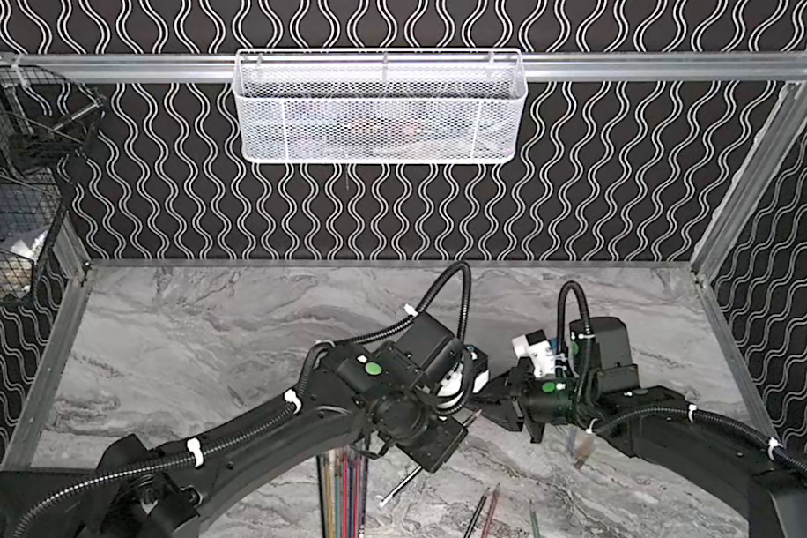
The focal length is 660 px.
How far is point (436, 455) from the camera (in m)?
0.733
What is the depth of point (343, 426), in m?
0.570
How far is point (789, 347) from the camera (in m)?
1.032
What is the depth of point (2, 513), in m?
0.856
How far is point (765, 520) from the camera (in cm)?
48.5
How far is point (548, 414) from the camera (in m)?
0.800
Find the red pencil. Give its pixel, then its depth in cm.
(498, 493), 94.9 cm
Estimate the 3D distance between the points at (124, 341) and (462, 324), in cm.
63.6
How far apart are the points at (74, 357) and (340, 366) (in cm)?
66.8
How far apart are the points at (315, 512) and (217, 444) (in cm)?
45.3
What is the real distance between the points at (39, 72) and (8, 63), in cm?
4.0
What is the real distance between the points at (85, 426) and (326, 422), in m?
0.608
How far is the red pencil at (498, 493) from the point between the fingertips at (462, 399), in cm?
16.6
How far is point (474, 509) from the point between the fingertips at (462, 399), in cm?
16.6
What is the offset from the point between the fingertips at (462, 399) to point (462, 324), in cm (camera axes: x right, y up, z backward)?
-2.2, 10.0, 13.6
